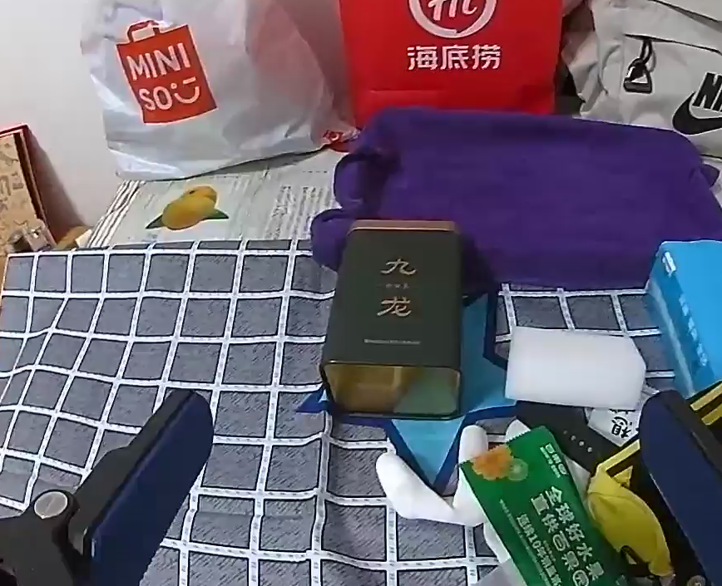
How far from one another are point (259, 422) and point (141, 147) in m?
0.33

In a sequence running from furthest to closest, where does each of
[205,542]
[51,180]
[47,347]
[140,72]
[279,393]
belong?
[51,180] > [140,72] > [47,347] > [279,393] > [205,542]

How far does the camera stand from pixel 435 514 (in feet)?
0.82

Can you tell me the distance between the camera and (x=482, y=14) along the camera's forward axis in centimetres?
44.0

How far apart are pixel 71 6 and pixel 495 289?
0.66m

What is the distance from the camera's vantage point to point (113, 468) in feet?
0.26

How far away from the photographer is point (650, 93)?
17.69 inches

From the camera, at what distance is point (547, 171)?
472mm

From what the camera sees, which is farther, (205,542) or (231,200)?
(231,200)

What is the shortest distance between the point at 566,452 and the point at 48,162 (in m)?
0.85

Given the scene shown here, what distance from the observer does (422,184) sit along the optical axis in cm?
47.3

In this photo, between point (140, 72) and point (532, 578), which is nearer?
point (532, 578)

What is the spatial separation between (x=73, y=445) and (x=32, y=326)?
151 mm

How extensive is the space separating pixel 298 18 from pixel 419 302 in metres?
0.45

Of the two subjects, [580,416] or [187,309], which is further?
[187,309]

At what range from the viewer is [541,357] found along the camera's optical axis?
0.28m

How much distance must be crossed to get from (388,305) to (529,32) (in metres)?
0.34

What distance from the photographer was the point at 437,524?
0.26 meters

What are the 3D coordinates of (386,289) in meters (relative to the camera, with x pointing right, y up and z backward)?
(0.015, 0.002, -0.309)

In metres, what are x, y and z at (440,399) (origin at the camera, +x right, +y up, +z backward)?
(0.046, -0.064, -0.297)

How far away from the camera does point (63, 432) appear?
320 millimetres

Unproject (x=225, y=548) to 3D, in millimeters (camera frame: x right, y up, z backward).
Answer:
(-81, -148, -263)

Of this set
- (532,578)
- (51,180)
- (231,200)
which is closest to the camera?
(532,578)
